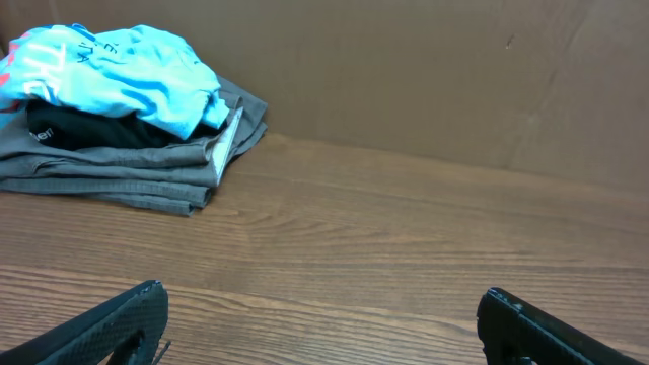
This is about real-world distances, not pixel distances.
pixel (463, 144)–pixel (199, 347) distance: 54.8 centimetres
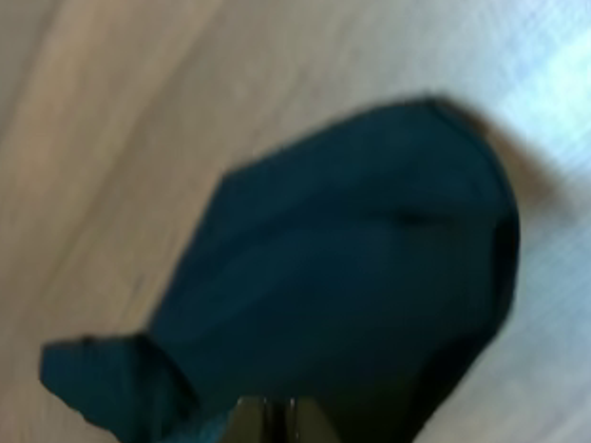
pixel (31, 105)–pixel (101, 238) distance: 16.8 centimetres
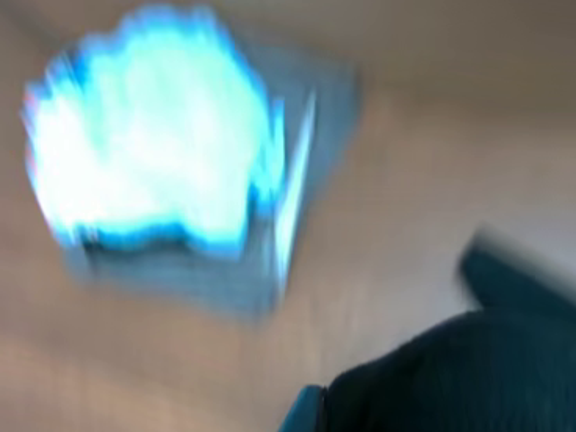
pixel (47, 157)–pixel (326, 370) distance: 32.5 centimetres
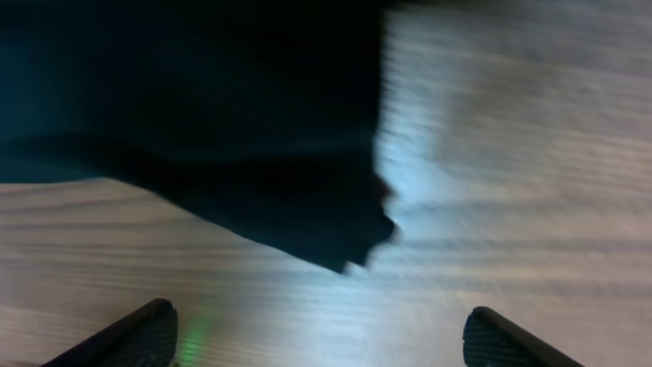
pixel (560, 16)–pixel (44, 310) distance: 25.3 centimetres
